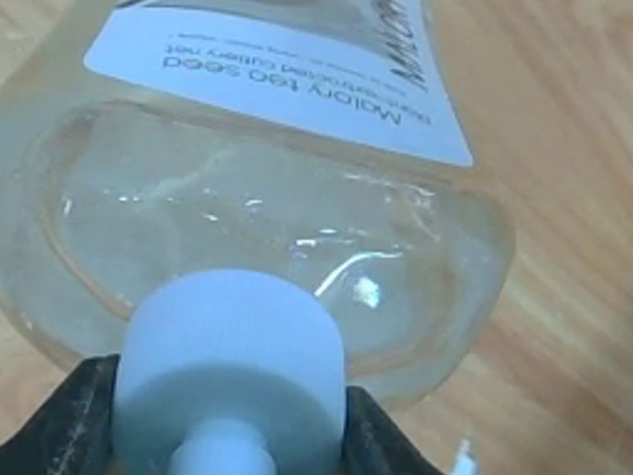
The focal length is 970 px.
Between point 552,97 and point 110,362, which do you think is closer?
point 110,362

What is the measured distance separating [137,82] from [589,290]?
0.220 metres

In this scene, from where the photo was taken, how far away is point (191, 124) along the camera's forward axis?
0.157m

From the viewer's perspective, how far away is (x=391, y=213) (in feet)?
0.527

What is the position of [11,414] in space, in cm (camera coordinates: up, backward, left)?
(-5.5, -29.2, 9.5)

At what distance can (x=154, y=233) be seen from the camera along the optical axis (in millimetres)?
151

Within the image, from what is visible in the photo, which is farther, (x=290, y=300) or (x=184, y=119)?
(x=184, y=119)

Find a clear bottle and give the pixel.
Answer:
(248, 174)

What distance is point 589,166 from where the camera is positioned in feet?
1.100

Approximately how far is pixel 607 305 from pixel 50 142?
235 mm

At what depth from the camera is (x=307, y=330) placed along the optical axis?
132 millimetres

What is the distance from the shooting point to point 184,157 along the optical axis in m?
0.154

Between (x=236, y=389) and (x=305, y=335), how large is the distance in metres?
0.013

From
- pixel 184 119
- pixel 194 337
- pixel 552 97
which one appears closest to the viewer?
pixel 194 337

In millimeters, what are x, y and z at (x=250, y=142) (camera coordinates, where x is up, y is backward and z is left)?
(15, -157, 11)

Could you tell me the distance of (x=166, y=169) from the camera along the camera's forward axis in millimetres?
153

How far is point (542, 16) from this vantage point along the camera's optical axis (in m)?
0.329

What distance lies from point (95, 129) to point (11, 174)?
0.052ft
